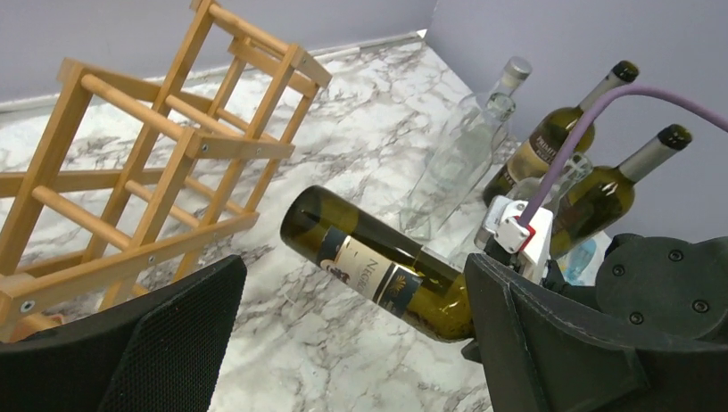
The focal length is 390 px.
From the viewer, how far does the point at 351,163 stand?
642 millimetres

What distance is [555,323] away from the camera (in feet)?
0.258

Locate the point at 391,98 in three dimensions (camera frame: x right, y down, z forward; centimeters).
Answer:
(5.4, -21.1, 76.2)

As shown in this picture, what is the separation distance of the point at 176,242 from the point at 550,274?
0.326 metres

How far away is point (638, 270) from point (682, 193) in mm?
576

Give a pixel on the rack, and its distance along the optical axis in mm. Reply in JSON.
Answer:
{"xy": [143, 164], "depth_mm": 432}

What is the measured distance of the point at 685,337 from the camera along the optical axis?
0.580 feet

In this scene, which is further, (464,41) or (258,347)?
(464,41)

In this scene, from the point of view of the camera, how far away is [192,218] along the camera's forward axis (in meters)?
0.423

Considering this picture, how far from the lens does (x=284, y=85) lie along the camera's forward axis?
1.325 feet

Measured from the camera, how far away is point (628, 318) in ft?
0.642

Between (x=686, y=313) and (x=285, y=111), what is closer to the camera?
(x=686, y=313)

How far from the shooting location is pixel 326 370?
1.497ft

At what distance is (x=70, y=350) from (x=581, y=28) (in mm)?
812

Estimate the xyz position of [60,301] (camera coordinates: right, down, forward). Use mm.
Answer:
(-191, 60, 244)

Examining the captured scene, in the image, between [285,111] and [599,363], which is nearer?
[599,363]

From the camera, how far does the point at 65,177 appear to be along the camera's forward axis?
14.05 inches

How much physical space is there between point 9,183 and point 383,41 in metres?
0.728
